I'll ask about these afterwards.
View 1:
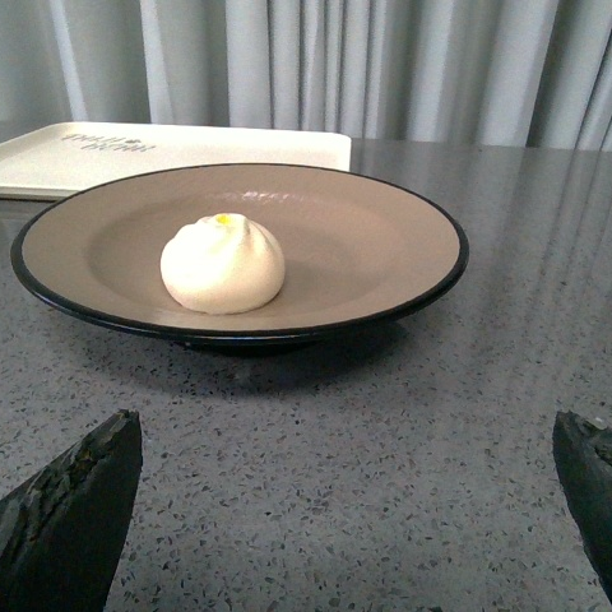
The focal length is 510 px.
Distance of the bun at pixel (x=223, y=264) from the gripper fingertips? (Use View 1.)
About 13.1 cm.
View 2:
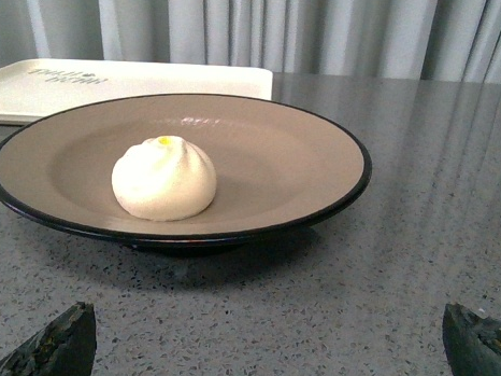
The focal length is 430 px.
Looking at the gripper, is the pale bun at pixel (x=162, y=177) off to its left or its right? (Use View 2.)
Left, as far as I can tell.
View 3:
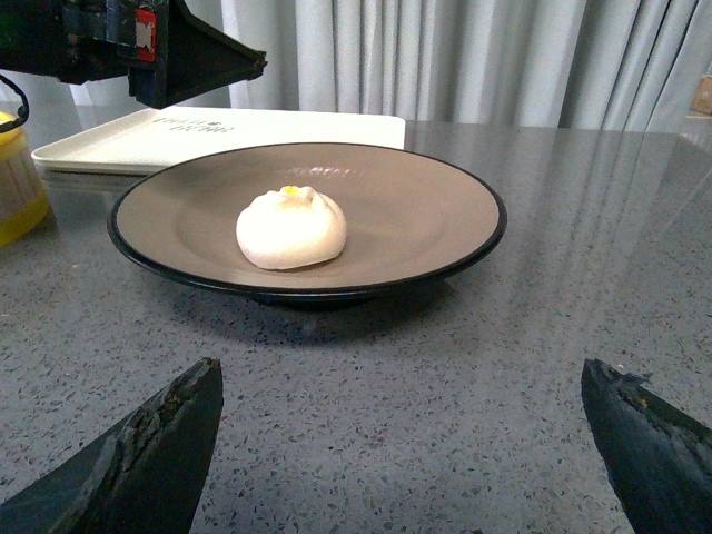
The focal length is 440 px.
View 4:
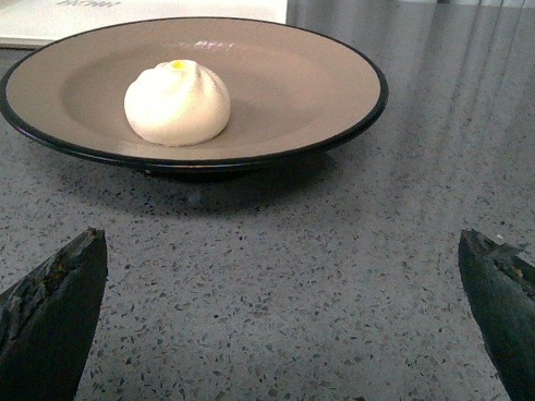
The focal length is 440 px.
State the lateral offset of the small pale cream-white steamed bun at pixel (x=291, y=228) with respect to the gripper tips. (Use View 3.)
Looks like 4.0 cm left.
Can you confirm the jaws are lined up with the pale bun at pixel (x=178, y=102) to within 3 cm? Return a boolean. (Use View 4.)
false
